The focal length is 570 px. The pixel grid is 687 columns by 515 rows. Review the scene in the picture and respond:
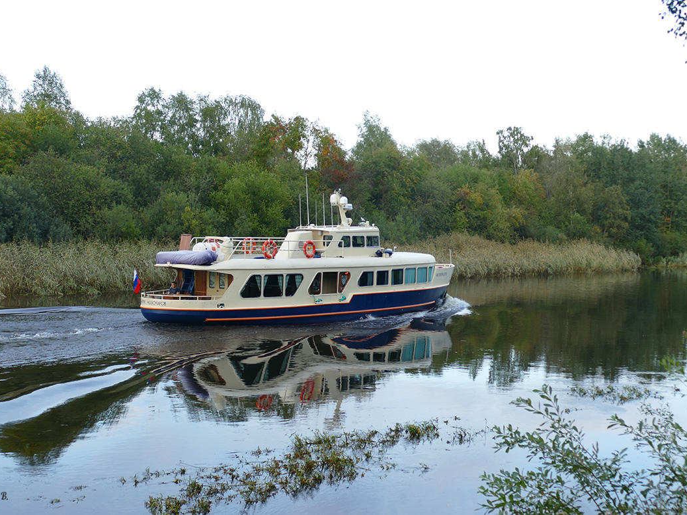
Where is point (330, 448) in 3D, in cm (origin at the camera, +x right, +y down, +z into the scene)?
(-18, 277, 825)

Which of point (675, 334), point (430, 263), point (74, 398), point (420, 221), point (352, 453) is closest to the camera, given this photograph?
point (352, 453)

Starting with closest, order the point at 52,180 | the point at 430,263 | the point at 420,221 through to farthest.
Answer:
the point at 430,263 → the point at 52,180 → the point at 420,221

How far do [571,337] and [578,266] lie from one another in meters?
28.3

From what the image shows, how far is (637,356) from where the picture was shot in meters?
15.0

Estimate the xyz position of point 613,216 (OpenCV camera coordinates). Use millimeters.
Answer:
(26105, -3958, 55355)

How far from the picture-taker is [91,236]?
34.5 m

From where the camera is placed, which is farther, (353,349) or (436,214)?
(436,214)

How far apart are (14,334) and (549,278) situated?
32.5m

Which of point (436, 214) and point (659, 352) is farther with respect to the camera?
point (436, 214)

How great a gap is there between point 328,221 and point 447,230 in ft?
43.2

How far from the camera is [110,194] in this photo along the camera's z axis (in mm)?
36628

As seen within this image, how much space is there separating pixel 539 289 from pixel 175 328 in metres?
21.8

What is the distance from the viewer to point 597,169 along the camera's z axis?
2358 inches

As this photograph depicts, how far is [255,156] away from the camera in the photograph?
161 ft

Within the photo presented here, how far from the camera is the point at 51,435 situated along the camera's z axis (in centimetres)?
858

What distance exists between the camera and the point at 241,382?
11861mm

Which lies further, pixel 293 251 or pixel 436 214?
pixel 436 214

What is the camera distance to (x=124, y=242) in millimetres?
32290

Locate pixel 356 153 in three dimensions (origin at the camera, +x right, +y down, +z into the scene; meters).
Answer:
(1.34, -11.10, 60.90)

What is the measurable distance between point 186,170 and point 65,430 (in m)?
37.4

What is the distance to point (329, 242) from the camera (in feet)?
63.7

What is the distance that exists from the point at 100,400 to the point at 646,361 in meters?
12.7
